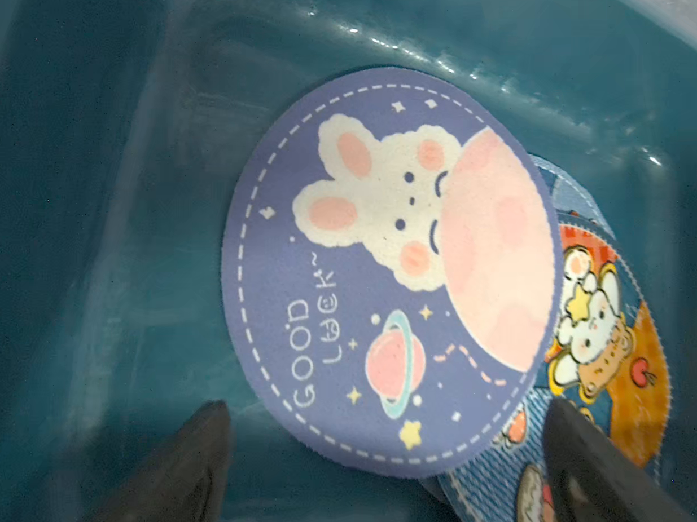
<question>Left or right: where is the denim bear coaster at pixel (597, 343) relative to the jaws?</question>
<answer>Right.</answer>
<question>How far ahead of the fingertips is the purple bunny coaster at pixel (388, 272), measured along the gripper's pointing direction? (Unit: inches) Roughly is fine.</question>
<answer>3 inches.</answer>
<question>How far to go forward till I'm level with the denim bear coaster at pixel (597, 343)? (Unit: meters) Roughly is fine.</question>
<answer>0.10 meters.</answer>
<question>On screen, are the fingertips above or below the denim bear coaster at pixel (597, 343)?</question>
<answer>Below.</answer>
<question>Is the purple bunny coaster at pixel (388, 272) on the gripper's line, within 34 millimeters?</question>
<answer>Yes.</answer>
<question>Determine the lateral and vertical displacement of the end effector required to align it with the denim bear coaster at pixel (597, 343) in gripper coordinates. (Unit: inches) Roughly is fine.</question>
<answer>5 inches to the right; 3 inches down.</answer>
